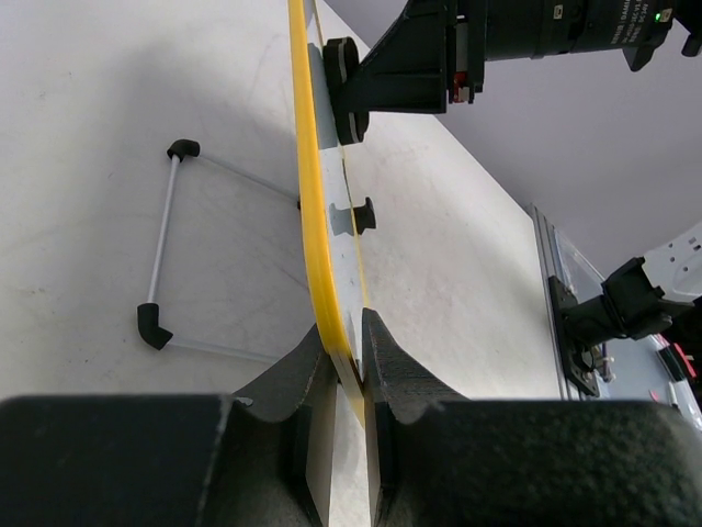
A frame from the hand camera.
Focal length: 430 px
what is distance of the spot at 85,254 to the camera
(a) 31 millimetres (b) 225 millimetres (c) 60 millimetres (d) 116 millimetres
(b) 225 millimetres
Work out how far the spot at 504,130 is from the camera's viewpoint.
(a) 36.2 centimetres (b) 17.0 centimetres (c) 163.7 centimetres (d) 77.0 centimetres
(d) 77.0 centimetres
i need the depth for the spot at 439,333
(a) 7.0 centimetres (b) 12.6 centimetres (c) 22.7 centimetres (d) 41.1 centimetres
(d) 41.1 centimetres
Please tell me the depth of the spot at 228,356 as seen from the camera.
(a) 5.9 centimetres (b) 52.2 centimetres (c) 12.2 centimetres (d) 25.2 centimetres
(d) 25.2 centimetres
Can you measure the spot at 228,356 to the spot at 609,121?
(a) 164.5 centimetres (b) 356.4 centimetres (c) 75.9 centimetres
(c) 75.9 centimetres
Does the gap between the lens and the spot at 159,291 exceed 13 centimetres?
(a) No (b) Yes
(b) Yes
